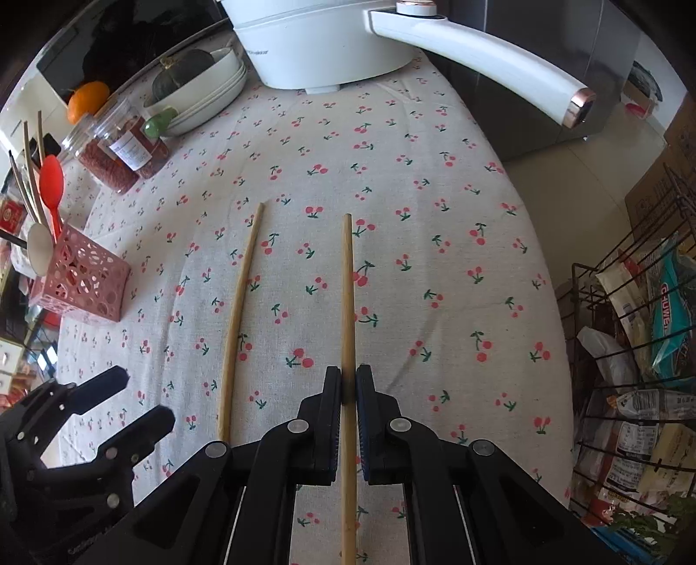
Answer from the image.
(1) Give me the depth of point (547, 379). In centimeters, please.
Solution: 12.8 cm.
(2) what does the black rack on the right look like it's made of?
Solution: Metal wire
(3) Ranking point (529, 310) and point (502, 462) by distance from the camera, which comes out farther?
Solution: Point (529, 310).
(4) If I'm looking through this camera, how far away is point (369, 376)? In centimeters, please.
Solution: 10.9 cm.
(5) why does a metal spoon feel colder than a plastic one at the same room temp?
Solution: Metal conducts heat away from your hand faster than plastic does.
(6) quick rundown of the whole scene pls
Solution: A table covered with a cherry-print cloth has two long thin sticks lying on it, with black gripper jaws at the bottom around one of them. A white pot with a long handle sits at the far end, and a pink holder, jars and stacked bowls are on the left. On the right, beside the table, there's a black rack full of packaged goods.
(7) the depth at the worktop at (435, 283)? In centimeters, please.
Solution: 16.1 cm.
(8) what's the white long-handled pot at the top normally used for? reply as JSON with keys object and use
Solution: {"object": "white long-handled pot", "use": "cooking food"}
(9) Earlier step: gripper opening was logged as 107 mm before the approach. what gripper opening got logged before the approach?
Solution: The logged gripper opening was 107 mm.
